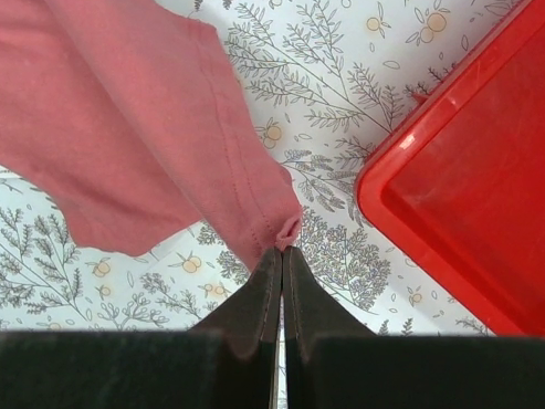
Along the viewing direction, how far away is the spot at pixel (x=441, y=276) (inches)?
9.9 inches
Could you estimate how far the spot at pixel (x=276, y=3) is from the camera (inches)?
10.9 inches
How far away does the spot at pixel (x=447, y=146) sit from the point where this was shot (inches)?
11.9 inches
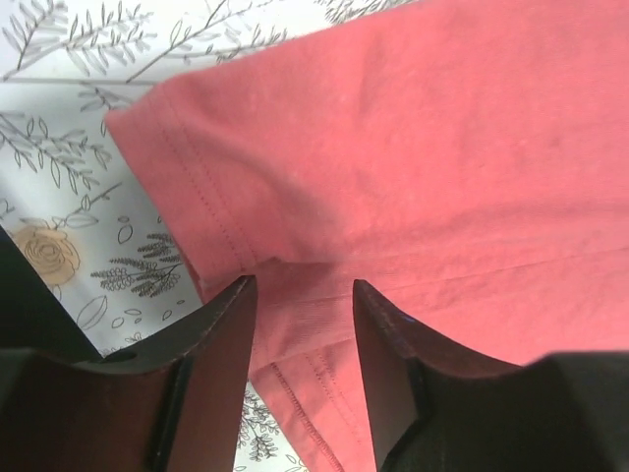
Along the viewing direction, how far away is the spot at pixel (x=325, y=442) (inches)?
8.0 inches
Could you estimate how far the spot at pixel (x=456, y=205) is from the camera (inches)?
6.4 inches
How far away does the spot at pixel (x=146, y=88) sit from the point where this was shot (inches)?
5.4 inches
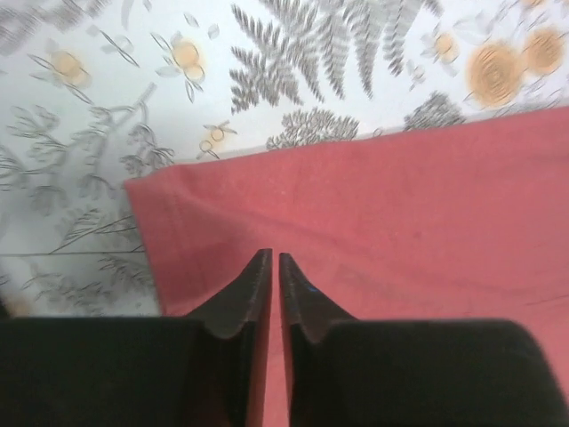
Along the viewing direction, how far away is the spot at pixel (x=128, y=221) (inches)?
7.4 inches
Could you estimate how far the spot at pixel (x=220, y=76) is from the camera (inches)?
7.3 inches
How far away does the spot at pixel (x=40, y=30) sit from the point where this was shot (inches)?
6.5 inches
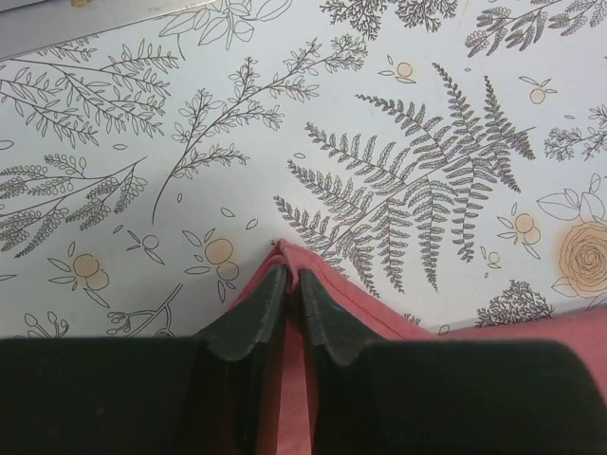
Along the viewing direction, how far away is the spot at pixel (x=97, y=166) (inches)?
6.4 inches
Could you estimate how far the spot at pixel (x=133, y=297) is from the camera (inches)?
6.5 inches
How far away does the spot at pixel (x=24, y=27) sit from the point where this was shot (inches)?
6.5 inches
